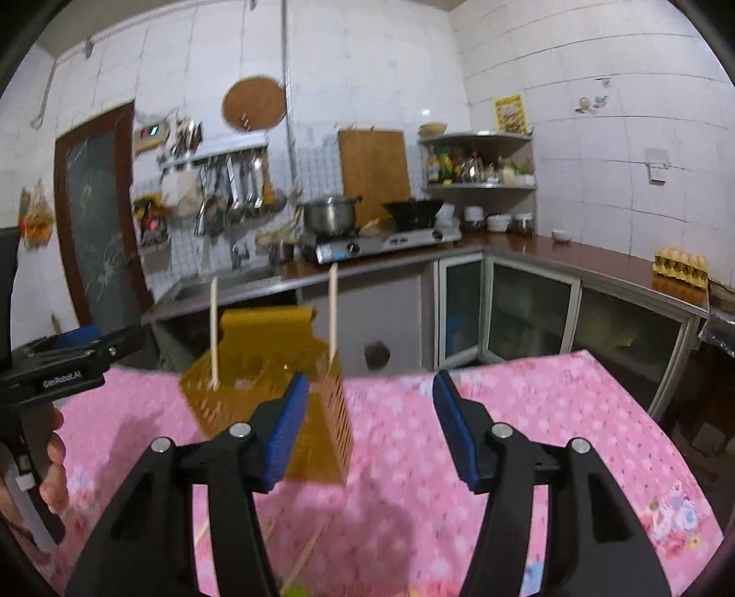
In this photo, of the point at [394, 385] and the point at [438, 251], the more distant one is the point at [438, 251].
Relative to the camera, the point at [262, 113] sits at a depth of 1.19 m.
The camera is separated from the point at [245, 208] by 1.23 m.
